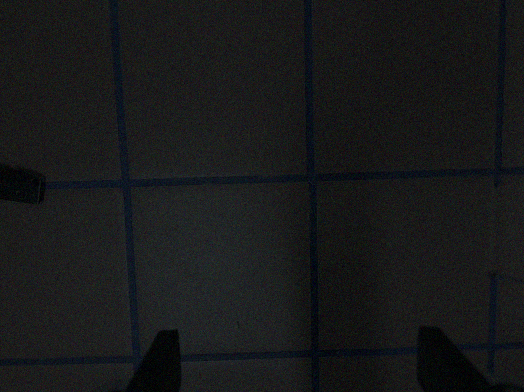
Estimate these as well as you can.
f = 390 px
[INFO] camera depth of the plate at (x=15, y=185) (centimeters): 50
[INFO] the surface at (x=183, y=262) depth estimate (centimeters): 52
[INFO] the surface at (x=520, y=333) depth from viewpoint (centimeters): 53
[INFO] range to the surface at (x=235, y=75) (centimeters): 50
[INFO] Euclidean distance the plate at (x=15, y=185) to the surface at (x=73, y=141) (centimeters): 9
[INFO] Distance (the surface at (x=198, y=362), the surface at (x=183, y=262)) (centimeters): 14
